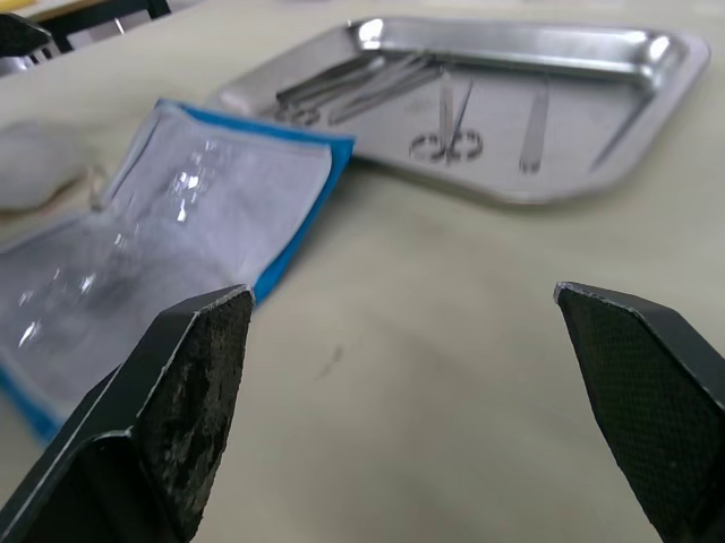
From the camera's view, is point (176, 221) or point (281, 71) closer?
point (176, 221)

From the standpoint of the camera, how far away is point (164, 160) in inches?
10.95

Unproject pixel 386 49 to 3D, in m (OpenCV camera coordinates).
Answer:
(0.022, -0.201, 0.406)

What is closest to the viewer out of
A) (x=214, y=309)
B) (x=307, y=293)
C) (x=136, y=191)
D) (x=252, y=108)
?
(x=214, y=309)

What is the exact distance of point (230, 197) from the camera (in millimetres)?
242

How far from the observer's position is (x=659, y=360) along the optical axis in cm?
6.6

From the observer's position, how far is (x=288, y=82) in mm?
380

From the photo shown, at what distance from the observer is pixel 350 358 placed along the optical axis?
0.18 metres

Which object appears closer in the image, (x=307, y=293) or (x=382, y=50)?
(x=307, y=293)

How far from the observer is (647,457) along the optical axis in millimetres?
69

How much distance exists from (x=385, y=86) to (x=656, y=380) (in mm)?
343

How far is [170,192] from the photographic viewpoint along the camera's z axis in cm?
26.3

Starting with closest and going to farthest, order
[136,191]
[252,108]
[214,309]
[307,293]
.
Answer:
[214,309] → [307,293] → [136,191] → [252,108]

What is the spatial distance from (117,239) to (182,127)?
0.266ft

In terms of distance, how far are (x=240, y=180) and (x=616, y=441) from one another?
0.22m

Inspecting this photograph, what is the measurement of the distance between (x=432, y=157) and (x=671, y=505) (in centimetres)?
22.4

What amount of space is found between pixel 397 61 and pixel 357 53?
0.125ft

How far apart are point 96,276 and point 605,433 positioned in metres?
0.25

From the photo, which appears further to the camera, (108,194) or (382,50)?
(382,50)

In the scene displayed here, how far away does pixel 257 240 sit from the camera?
214 millimetres

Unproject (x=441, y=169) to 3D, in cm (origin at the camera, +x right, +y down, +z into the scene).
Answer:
(4.4, -5.6, 25.1)

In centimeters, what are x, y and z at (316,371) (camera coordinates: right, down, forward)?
(-1.8, 4.1, 17.4)

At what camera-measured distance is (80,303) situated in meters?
0.22
